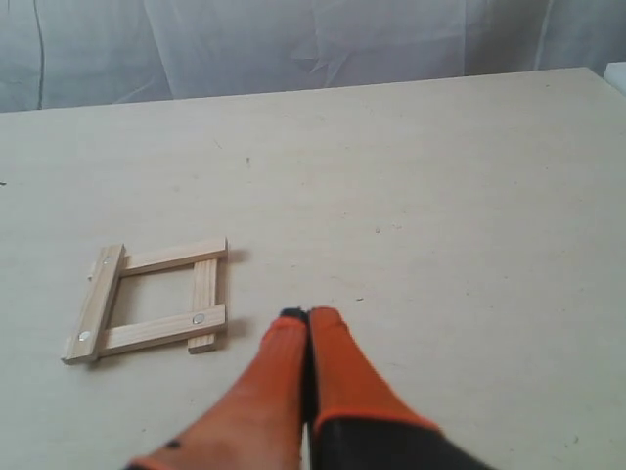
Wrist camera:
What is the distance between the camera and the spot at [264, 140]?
It's about 562 mm away.
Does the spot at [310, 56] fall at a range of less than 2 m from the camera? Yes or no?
yes
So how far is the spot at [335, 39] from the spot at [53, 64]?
459 mm
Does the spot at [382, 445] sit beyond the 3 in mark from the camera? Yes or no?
no
